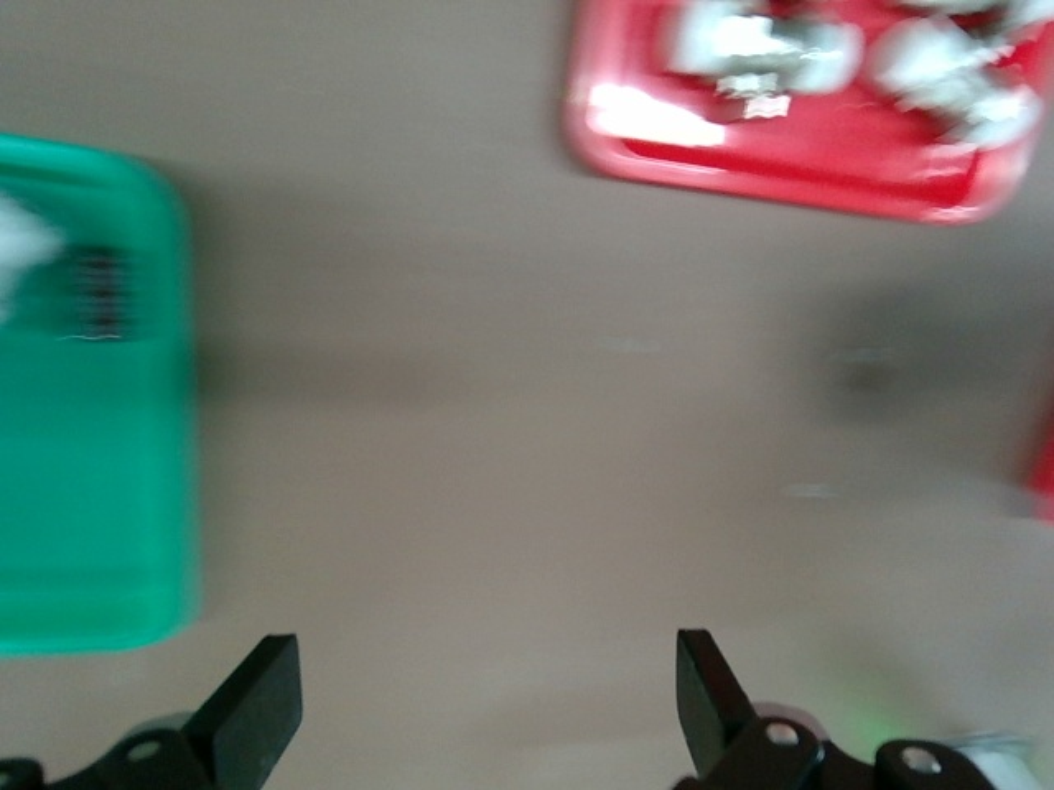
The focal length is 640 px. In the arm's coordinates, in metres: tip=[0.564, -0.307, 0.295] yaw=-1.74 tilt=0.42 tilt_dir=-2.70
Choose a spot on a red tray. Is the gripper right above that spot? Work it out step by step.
Red tray: at (844, 152)
Going straight down, the gripper lands at: (405, 316)
Gap right in the image ≈ 0.322 m
Gap up in the image ≈ 0.096 m
Image right, in the arm's axes = (cos(yaw), sin(yaw)) = (cos(-1.74), sin(-1.74)) = (-0.168, -0.986)
Image up, in the arm's axes = (-sin(yaw), cos(yaw)) = (0.986, -0.168)
Move = gap right · image right + gap up · image up = 0.322 · (-0.168, -0.986) + 0.096 · (0.986, -0.168) = (0.041, -0.334) m
Target = tip + move = (0.564, -0.307) + (0.041, -0.334) = (0.605, -0.641) m
Length of the move = √(0.041² + (-0.334)²) = 0.337 m
Lined up (within 0.02 m)? 0.337 ≥ 0.02, so no
